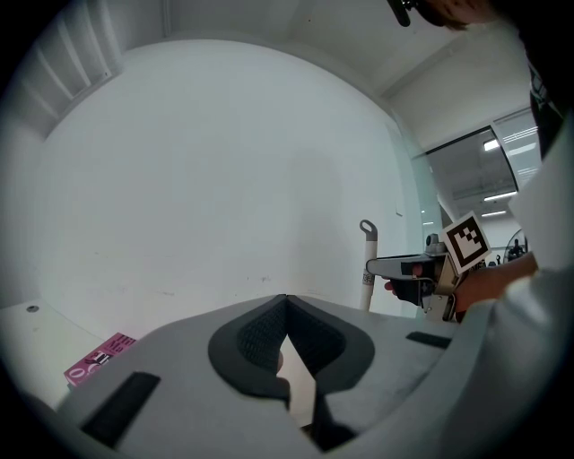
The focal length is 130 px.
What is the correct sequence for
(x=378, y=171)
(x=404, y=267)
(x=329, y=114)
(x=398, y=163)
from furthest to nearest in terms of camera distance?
(x=398, y=163) > (x=378, y=171) > (x=329, y=114) > (x=404, y=267)

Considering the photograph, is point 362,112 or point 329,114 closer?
point 329,114

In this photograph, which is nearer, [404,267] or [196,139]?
[404,267]

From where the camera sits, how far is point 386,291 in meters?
0.578

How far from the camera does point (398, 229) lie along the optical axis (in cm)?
67.1

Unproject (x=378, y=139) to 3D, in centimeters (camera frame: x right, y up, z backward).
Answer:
(64.7, 63.7, -74.3)

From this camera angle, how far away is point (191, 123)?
33.9cm

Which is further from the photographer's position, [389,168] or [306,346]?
[389,168]

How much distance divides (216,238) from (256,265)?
0.439 ft

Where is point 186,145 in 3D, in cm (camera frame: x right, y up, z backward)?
(-31.9, 26.7, -33.2)

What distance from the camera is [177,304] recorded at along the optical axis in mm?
284

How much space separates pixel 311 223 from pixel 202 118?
54.6 cm

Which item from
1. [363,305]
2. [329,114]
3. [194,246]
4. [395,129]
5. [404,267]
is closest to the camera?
[404,267]

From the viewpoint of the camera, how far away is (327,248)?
469 millimetres

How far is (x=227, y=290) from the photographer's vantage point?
0.340 metres

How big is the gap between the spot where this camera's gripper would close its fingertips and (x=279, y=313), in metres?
0.026

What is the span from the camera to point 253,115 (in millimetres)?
424

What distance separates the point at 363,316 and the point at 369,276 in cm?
18.5

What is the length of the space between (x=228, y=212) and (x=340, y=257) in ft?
1.370

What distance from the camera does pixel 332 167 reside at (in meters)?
0.525

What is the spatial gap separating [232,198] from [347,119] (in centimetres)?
80.9

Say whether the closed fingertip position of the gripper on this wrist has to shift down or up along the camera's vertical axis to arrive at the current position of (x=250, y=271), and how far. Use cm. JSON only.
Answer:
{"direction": "down", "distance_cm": 6.6}

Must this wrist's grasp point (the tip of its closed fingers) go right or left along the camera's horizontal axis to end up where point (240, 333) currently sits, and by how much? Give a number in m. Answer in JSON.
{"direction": "left", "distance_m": 0.031}

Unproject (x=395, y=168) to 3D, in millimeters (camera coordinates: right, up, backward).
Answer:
(762, 429, -762)

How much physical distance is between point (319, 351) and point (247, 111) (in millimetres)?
663

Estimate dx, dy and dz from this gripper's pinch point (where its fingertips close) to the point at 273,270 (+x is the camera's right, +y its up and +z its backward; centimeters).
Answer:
(-5.0, -6.8, -28.2)

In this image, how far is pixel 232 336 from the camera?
5.1cm
